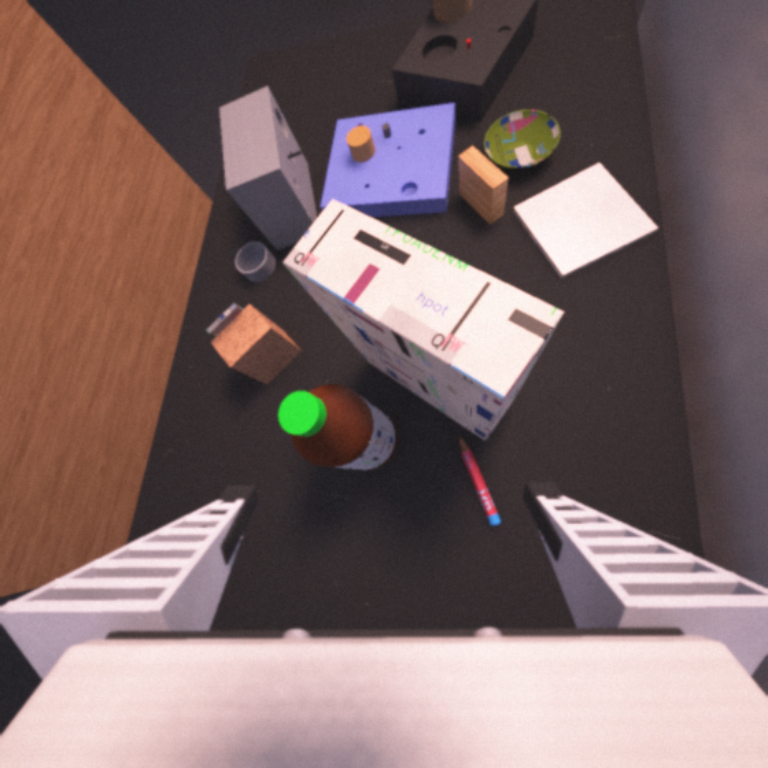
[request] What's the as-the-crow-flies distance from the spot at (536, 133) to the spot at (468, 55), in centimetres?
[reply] 14.0
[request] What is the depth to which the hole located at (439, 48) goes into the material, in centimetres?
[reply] 1.3
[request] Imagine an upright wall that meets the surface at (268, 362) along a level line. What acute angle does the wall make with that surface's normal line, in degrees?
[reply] 90
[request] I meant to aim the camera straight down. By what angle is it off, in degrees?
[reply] 20
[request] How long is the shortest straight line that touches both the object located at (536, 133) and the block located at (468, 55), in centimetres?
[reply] 3.7
